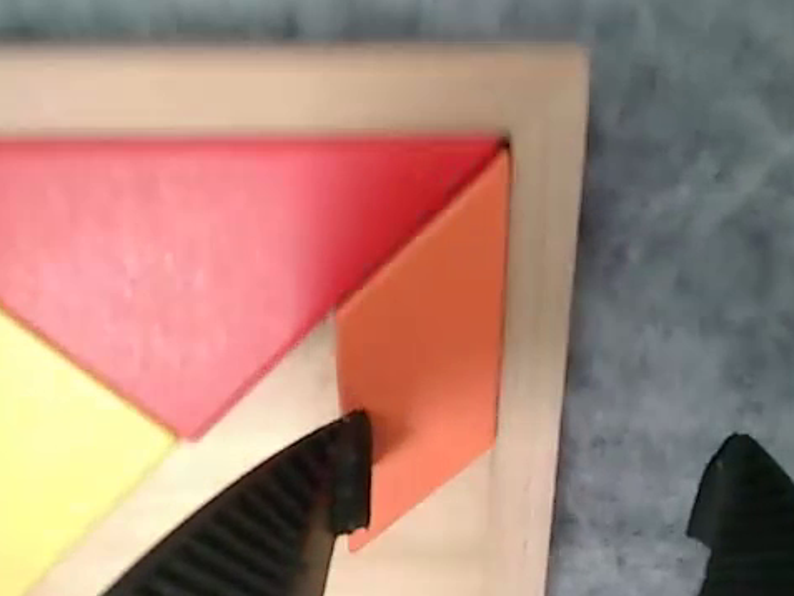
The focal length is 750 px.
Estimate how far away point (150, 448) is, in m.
0.13
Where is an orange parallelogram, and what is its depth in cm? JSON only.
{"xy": [433, 318], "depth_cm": 11.4}
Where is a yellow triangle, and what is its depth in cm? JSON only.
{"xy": [0, 435], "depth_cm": 12.9}
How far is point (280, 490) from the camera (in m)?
0.10
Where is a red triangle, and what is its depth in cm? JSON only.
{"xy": [185, 250], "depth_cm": 11.2}
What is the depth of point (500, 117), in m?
0.10
